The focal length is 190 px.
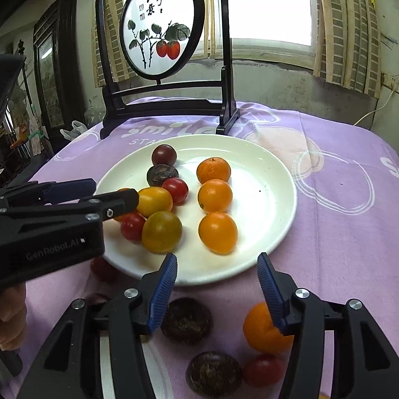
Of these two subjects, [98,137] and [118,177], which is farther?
[98,137]

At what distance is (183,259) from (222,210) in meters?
0.067

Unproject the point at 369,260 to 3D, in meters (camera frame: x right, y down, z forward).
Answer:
(0.188, 0.067, 0.138)

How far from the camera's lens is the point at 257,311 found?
0.118 m

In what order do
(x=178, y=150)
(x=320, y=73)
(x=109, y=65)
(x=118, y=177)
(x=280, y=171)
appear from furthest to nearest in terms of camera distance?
(x=320, y=73) → (x=109, y=65) → (x=178, y=150) → (x=118, y=177) → (x=280, y=171)

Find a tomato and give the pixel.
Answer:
[263,370]

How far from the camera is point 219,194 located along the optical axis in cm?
19.9

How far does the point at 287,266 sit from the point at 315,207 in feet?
0.304

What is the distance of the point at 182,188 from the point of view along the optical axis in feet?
0.724

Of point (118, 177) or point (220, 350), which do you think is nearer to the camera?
point (220, 350)

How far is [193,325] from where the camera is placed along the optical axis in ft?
0.402

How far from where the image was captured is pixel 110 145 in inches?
15.62

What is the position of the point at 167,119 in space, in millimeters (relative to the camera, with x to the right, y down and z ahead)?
(-87, -209, 462)

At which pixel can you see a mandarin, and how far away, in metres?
(261, 332), 0.102 metres

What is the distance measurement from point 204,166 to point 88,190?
0.139 meters

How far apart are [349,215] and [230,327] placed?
19.8cm

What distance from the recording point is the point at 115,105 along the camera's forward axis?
1.565ft

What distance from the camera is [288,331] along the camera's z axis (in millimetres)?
55

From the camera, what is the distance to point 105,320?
6.0 cm
